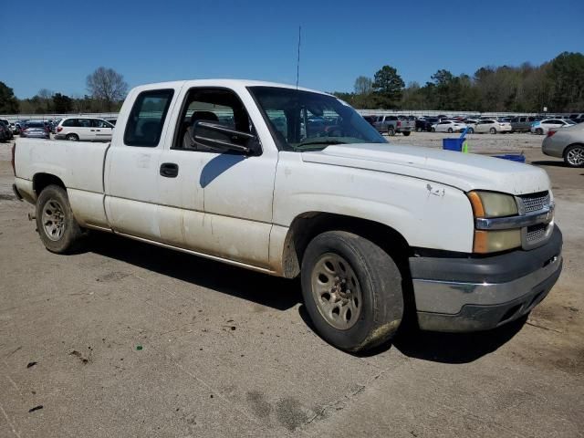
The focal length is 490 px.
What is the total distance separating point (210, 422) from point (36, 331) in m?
1.92

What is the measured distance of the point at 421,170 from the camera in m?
3.06

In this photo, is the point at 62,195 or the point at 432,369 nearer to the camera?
the point at 432,369

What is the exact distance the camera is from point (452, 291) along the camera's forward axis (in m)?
2.91

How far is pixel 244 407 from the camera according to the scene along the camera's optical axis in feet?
9.35

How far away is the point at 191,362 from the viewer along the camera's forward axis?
3355 millimetres

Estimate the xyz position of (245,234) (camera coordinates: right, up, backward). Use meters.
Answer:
(-0.37, -0.13, -3.88)

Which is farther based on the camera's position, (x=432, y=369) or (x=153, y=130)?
(x=153, y=130)

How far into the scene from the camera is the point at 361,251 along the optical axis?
10.6ft

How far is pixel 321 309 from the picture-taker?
3609 mm

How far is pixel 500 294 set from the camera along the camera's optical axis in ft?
9.41

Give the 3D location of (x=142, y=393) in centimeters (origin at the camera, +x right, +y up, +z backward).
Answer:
(-91, -106, -297)

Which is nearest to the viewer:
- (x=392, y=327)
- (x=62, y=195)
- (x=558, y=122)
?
(x=392, y=327)

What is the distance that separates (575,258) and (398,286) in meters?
3.73

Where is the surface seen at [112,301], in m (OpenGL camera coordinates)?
(-1.63, -0.75, -4.43)

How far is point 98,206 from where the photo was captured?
200 inches

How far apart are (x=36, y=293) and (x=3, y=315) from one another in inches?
20.7

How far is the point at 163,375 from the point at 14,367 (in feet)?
3.37

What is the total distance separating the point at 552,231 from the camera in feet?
11.8

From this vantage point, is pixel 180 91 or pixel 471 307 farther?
pixel 180 91

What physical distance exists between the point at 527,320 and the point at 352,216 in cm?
200

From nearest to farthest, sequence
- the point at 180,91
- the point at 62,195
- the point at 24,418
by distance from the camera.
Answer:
the point at 24,418
the point at 180,91
the point at 62,195

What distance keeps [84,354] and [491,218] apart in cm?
287
